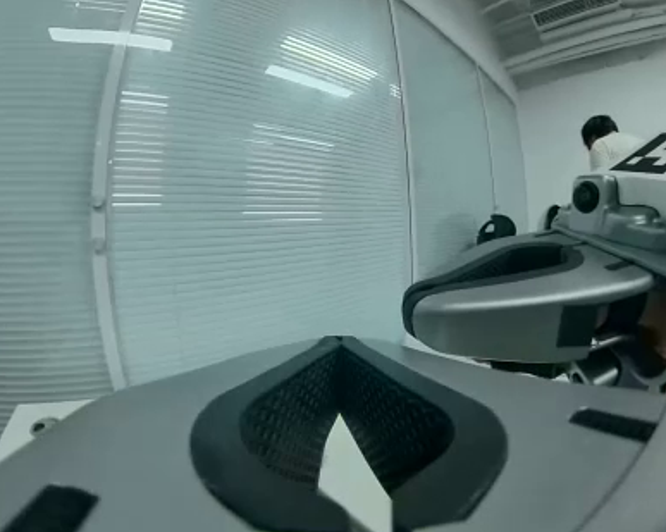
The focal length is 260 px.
Is the surface at (x=415, y=257) out past 60 inches from the camera?
A: No
B: Yes

A: No

the camera and the surface at (x=169, y=241) less than 51 inches apart?
A: Yes
B: No

A: Yes

Length of the straight line joining the surface at (x=415, y=257) and the surface at (x=169, y=241)?
A: 23.5 inches
B: 38.0 inches

B: 38.0 inches

Of the surface at (x=553, y=104) and the surface at (x=381, y=54), which sits deeper in the scene?
A: the surface at (x=553, y=104)
B: the surface at (x=381, y=54)

A: the surface at (x=553, y=104)

